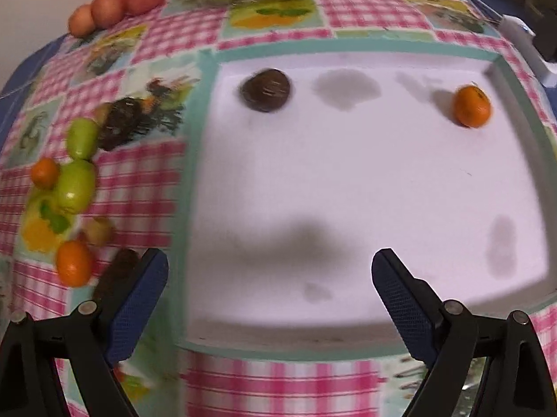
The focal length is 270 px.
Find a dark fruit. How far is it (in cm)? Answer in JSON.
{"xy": [266, 90], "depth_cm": 18.5}
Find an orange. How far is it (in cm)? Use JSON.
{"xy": [471, 106], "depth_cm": 15.4}
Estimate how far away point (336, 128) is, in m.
0.190
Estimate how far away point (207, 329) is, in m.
0.145
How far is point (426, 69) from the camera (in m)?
0.203
